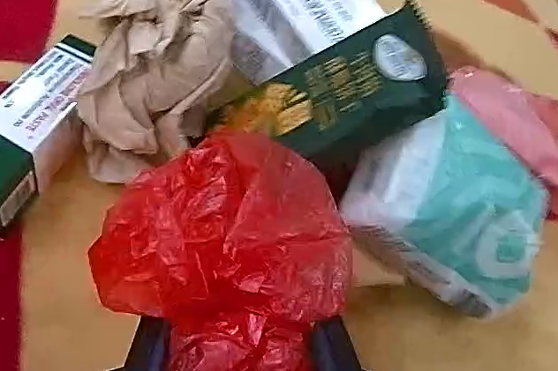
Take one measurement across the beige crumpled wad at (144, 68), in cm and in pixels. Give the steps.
True size ~ 4.3 cm
Opposite edges: (92, 61), (225, 81)
Size in the image = sqrt((225 - 92)**2 + (81 - 61)**2) = 134 px
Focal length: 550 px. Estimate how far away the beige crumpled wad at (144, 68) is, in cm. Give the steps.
Distance = focal length * true size / size in the image = 550 * 4.3 / 134 = 17.6 cm
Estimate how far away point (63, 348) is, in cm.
14.6
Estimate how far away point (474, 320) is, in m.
0.19
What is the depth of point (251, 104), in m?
0.19
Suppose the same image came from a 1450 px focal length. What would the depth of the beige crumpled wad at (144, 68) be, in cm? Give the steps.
Distance = focal length * true size / size in the image = 1450 * 4.3 / 134 = 46.5 cm
